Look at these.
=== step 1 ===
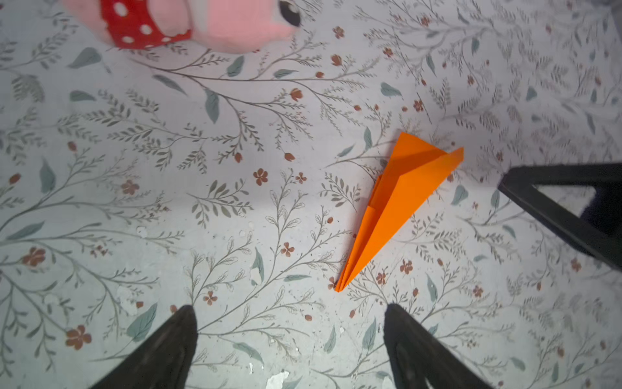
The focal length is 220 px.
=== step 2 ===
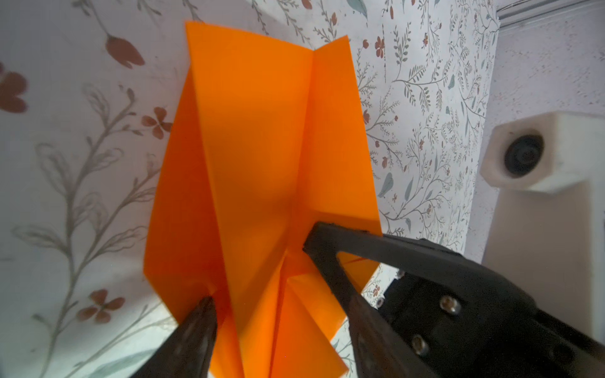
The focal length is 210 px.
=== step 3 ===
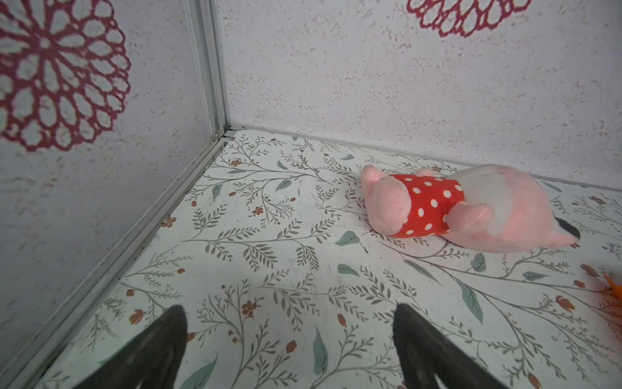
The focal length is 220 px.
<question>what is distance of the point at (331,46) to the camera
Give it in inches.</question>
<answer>14.3 in from the camera.</answer>
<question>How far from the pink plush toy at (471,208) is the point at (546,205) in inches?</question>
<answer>My estimate is 3.2 in.</answer>
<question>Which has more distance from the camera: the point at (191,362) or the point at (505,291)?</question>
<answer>The point at (505,291) is the more distant one.</answer>
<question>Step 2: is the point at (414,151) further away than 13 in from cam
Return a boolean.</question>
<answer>false</answer>
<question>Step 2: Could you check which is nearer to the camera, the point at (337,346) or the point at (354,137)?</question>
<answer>The point at (354,137) is closer to the camera.</answer>
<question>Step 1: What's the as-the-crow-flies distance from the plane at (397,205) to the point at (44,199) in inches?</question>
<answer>I get 13.4 in.</answer>
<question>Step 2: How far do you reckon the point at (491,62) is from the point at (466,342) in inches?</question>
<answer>Roughly 25.1 in.</answer>
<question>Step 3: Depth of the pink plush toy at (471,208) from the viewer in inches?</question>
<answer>I'd estimate 7.6 in.</answer>
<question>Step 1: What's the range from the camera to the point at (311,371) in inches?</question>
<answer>Estimated at 8.7 in.</answer>
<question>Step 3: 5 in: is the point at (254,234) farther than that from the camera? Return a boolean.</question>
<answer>true</answer>
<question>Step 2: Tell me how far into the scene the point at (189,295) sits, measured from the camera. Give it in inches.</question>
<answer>Estimated at 3.6 in.</answer>
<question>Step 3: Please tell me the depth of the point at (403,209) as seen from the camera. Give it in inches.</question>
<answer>Depth: 8.2 in.</answer>
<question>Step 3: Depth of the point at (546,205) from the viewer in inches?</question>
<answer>I'd estimate 8.1 in.</answer>
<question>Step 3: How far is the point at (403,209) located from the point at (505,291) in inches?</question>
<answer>I get 5.6 in.</answer>
